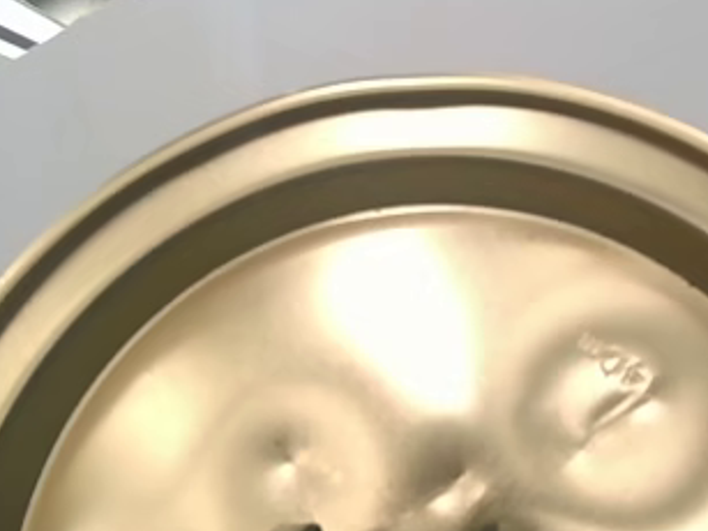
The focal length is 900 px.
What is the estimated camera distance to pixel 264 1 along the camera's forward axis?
13.85 inches

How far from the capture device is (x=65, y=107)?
0.353 m

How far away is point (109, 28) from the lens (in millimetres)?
350

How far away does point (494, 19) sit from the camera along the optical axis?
0.364 meters

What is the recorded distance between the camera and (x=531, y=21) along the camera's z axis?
36.5cm

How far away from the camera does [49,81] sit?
0.352m

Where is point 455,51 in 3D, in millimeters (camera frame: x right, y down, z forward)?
(41, -85, 365)

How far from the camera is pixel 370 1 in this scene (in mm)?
356

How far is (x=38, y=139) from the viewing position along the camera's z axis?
0.354 meters
